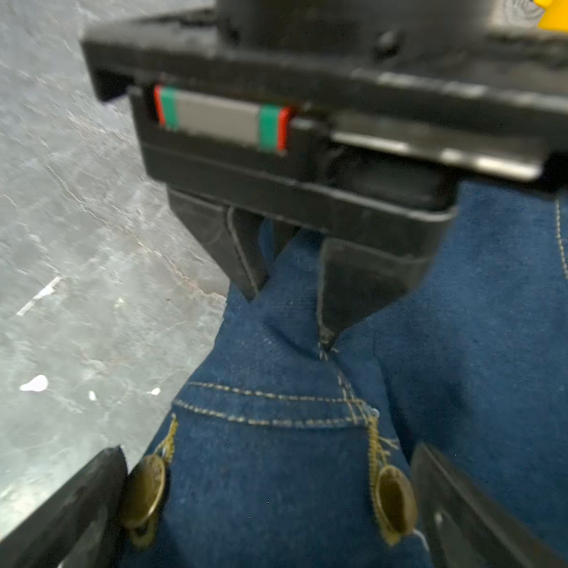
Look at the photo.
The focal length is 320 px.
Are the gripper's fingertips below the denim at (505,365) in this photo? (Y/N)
Y
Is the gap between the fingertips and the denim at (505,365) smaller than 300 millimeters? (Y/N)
Y
